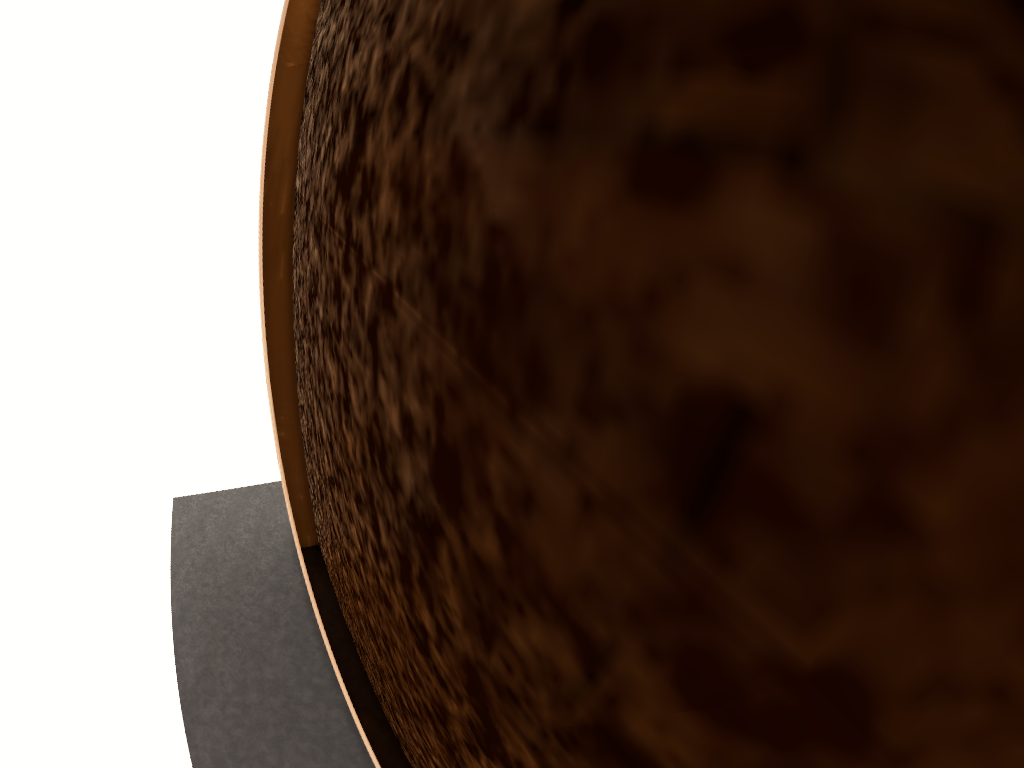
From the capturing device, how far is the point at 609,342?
0.540 ft

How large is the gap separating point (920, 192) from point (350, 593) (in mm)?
1353

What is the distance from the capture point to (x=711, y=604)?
132 mm

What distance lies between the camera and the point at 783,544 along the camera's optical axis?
108 millimetres

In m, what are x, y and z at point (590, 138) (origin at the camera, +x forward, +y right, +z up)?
(0.155, 0.031, 0.098)

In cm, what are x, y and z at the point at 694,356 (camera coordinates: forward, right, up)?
(13.2, 5.9, 0.9)

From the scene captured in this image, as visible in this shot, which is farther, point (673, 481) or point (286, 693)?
point (286, 693)

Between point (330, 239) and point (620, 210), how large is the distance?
619mm

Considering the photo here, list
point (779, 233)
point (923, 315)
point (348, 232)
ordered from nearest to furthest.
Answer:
point (923, 315), point (779, 233), point (348, 232)

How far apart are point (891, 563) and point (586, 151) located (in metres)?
0.18

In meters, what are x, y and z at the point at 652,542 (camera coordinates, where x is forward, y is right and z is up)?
(0.155, 0.054, -0.061)

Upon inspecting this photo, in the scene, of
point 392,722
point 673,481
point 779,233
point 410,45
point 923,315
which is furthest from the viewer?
point 392,722

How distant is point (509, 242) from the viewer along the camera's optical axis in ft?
0.70

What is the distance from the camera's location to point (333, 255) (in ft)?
2.05

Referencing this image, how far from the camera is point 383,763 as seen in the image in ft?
3.54

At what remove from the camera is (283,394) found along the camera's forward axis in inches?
59.04

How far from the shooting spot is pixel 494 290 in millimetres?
231

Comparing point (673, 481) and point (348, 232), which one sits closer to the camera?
point (673, 481)

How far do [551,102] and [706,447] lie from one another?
0.16 metres

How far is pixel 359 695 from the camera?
4.281ft

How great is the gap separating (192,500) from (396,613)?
2.11 m

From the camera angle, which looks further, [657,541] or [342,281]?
[342,281]

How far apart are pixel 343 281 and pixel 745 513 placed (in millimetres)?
574
